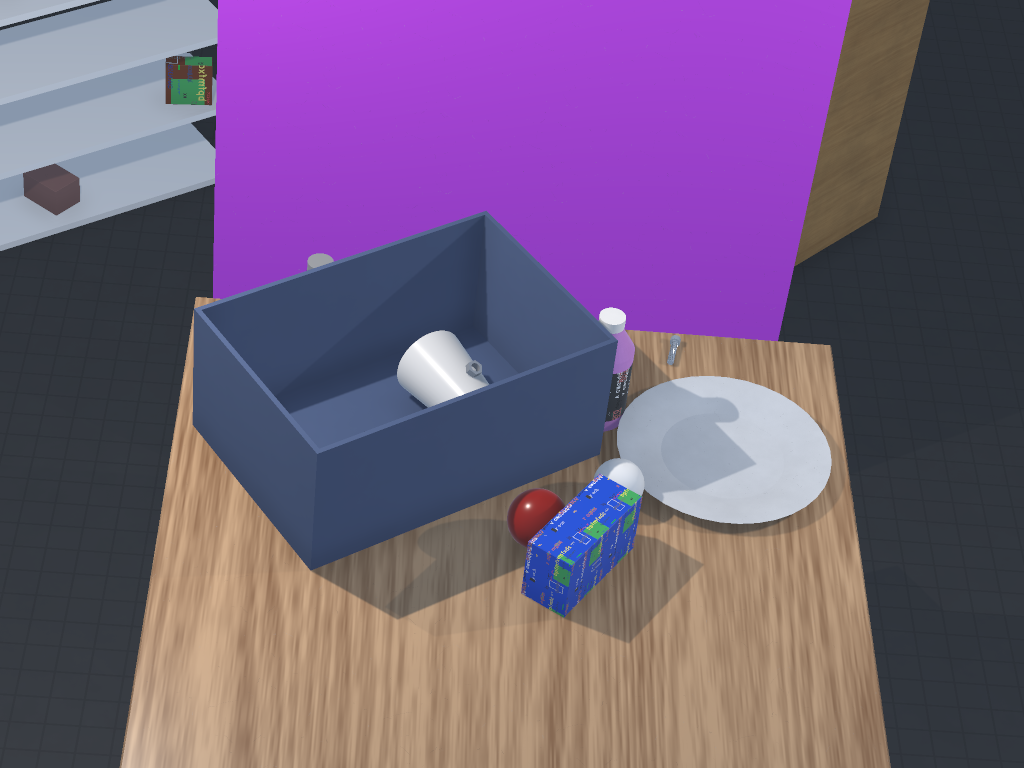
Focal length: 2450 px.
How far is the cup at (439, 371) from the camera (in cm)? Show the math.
Real size: about 7.8 cm
Edges: (409, 392), (466, 353)
Size in the image = sqrt((466 - 409)^2 + (392 - 353)^2) = 69 px
Distance from the camera = focal length * real size / size in the image = 2450 * 7.8 / 69 = 277.0 cm
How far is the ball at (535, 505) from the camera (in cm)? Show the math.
Real size: about 6.2 cm
Edges: (510, 533), (550, 491)
Size in the image = sqrt((550 - 510)^2 + (533 - 491)^2) = 58 px
Distance from the camera = focal length * real size / size in the image = 2450 * 6.2 / 58 = 261.9 cm
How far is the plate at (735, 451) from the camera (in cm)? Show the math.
Real size: about 24.3 cm
Edges: (618, 428), (829, 470)
Size in the image = sqrt((829 - 618)^2 + (470 - 428)^2) = 215 px
Distance from the camera = focal length * real size / size in the image = 2450 * 24.3 / 215 = 276.9 cm
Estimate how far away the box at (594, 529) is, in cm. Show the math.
Real size: about 15.9 cm
Edges: (528, 597), (632, 492)
Size in the image = sqrt((632 - 528)^2 + (597 - 492)^2) = 148 px
Distance from the camera = focal length * real size / size in the image = 2450 * 15.9 / 148 = 263.2 cm
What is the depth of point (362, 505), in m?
2.588
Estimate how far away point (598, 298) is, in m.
3.378
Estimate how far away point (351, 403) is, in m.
2.805
